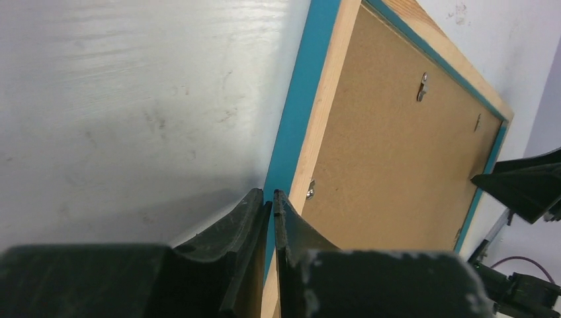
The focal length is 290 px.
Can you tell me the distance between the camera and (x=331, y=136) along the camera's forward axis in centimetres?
18.4

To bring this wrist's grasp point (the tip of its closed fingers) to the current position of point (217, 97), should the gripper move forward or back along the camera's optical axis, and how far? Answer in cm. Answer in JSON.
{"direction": "back", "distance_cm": 2.0}

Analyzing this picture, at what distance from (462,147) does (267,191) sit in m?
0.318

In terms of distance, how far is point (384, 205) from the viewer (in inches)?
10.47

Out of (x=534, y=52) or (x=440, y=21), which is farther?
(x=534, y=52)

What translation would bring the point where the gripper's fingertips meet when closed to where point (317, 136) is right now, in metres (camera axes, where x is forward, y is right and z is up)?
(0.012, 0.027, 0.031)

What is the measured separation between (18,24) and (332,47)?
0.123 m

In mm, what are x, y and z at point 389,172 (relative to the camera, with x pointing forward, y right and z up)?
(253, 98, -9)

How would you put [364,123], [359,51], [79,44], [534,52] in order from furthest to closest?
[534,52]
[364,123]
[359,51]
[79,44]

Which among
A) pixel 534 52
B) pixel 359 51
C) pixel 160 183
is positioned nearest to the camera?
pixel 160 183

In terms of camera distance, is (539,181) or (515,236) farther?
(515,236)

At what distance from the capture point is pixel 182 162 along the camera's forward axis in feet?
0.419

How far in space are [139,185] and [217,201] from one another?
40mm

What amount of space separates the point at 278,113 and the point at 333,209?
0.092 metres

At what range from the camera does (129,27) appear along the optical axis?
0.329 ft

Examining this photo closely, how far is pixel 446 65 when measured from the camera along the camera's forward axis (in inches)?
9.88

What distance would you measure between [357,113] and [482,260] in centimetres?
70.7

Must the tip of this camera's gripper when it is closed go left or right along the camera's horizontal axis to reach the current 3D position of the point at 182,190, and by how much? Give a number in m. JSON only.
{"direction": "left", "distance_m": 0.039}

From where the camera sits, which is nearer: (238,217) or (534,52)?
(238,217)

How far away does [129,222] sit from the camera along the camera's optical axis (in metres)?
0.120

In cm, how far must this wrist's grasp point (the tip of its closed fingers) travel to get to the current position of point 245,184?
1.5

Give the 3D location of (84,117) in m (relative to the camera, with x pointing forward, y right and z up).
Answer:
(0.099, -0.068, 0.016)

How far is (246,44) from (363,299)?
0.410 feet

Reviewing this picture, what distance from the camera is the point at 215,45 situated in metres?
0.122

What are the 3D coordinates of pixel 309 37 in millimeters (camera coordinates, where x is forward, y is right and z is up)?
(149, 16, 65)

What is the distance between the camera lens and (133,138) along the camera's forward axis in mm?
112

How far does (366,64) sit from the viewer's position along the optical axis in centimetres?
18.4
